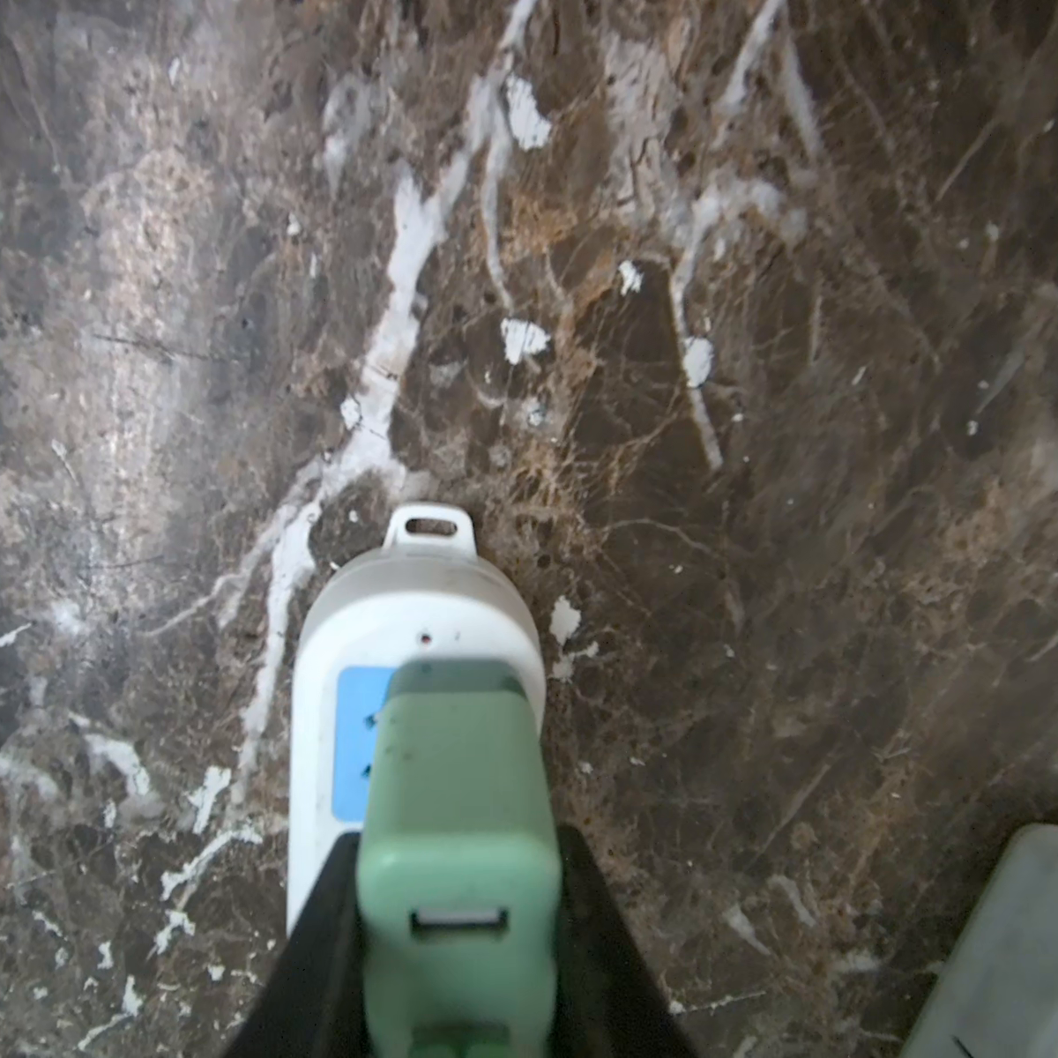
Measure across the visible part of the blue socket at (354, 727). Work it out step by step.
Actual span ≈ 3.1 cm
Edges: (336, 817), (367, 667)
Apparent span = √((367 − 336)² + (817 − 667)²) = 153 px
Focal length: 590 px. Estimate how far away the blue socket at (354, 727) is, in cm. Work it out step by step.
Depth = focal length × actual span / apparent span = 590 × 3.1 / 153 = 12.0 cm
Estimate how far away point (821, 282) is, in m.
0.128
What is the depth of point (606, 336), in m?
0.128
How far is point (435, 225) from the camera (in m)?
0.120
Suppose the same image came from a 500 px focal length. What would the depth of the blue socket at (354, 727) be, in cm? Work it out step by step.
Depth = focal length × actual span / apparent span = 500 × 3.1 / 153 = 10.1 cm
